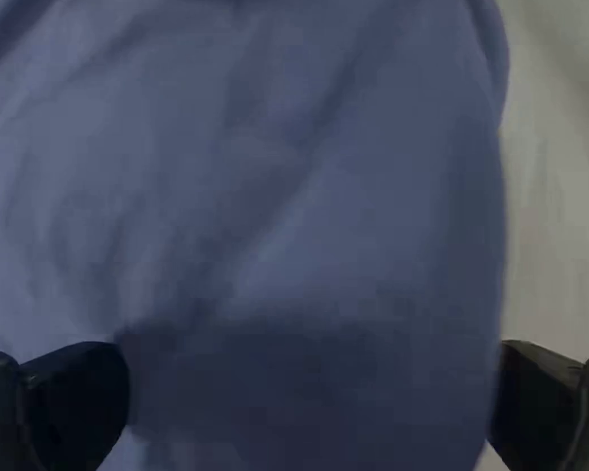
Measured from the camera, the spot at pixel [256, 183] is 9.8 centimetres away.
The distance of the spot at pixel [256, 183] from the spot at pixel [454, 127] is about 7.5 centimetres.
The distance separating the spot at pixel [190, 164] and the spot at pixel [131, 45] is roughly 5.5 centimetres.
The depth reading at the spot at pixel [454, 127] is 10.4 centimetres.
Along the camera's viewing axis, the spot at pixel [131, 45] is 9.5 centimetres out.
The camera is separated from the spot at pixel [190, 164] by 9.6 centimetres.
